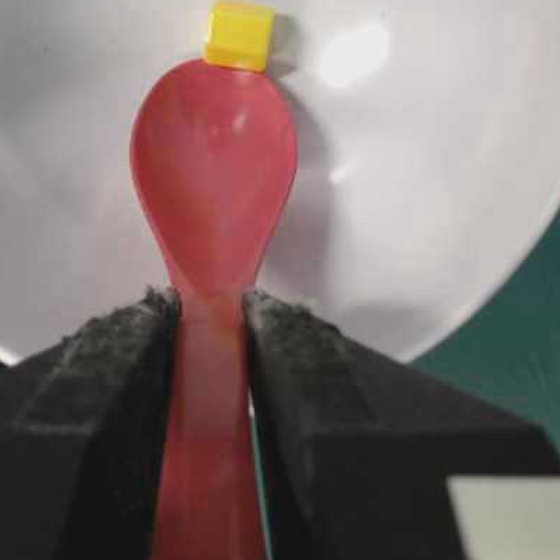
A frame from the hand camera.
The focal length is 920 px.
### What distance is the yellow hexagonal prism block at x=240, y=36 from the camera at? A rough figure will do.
Approximately 0.21 metres.

